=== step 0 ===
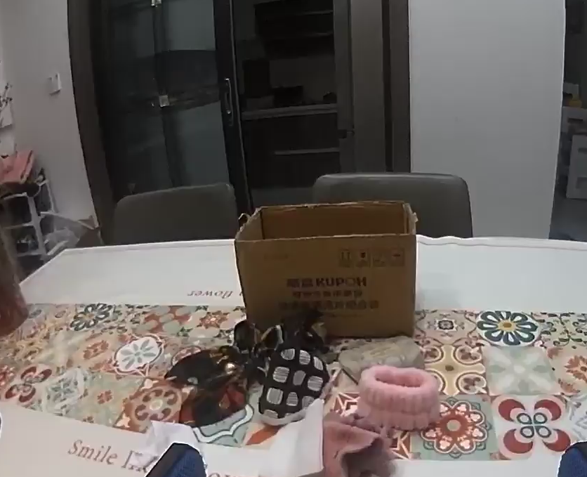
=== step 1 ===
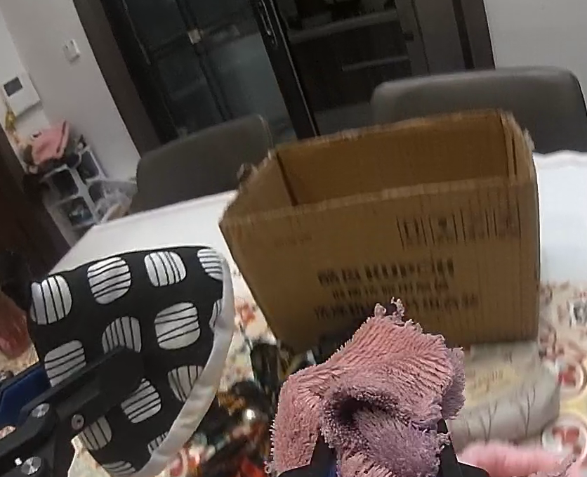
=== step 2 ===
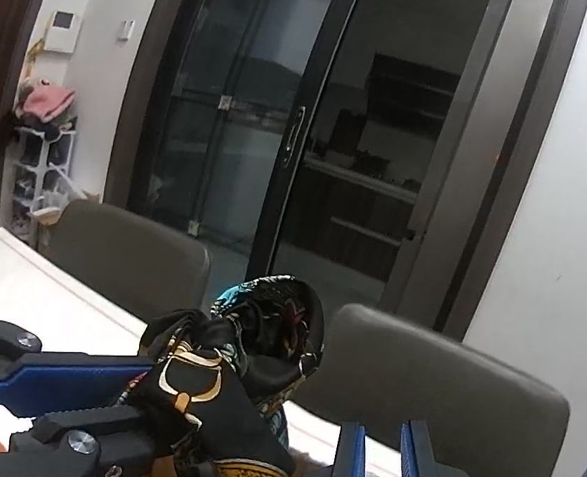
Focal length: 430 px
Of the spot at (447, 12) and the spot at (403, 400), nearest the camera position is the spot at (403, 400).
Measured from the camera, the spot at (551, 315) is 1.1 metres away.
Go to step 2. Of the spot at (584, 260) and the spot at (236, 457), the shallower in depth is the spot at (236, 457).
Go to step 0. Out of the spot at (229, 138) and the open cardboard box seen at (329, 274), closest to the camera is the open cardboard box seen at (329, 274).
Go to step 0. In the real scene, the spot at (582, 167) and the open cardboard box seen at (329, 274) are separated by 3.6 metres, point to point.
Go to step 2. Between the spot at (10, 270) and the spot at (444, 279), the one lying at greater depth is the spot at (444, 279).
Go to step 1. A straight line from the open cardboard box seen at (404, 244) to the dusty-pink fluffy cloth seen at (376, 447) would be 0.2 metres long.
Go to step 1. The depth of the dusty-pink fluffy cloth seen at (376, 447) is 0.1 metres.
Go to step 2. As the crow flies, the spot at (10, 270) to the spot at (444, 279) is 1.2 metres.
